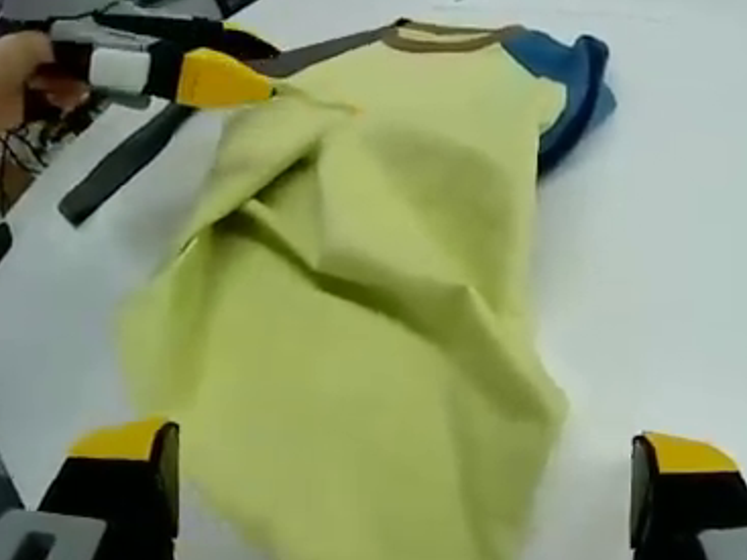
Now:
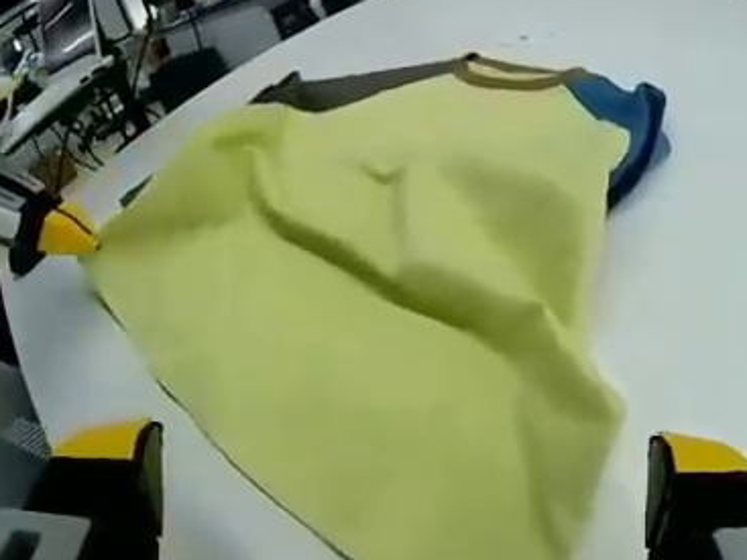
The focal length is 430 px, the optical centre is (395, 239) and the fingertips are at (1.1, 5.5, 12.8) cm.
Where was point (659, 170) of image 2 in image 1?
[602, 127]
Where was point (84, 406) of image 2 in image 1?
[41, 424]
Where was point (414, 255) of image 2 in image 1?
[337, 237]
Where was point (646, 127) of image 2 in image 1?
[585, 81]
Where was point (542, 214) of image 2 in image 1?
[468, 184]
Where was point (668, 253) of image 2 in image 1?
[614, 218]
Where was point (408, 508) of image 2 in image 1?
[340, 517]
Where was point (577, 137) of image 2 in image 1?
[510, 97]
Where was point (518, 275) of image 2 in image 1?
[443, 255]
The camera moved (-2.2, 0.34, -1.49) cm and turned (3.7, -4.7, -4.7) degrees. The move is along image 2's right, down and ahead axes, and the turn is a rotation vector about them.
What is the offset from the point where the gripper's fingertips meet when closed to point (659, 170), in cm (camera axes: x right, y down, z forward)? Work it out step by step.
Match in image 1: (602, 127)
Lens distortion: too large to triangulate
Depth ≈ 24.0 cm
Right of the camera ≈ 17.2 cm
Down from the camera ≈ -4.5 cm
Offset = (right, down, depth) - fingertips = (17.2, -4.5, 24.0) - (1.1, 5.5, 12.8) = (16.1, -10.0, 11.2) cm
Between the fingers? no
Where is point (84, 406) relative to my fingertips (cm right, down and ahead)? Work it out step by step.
Match in image 1: (41, 424)
Lens distortion: too large to triangulate
Depth ≈ 20.3 cm
Right of the camera ≈ -19.6 cm
Down from the camera ≈ 10.5 cm
Offset = (right, down, depth) - fingertips = (-19.6, 10.5, 20.3) - (1.1, 5.5, 12.8) = (-20.7, 5.0, 7.5) cm
Between the fingers? no
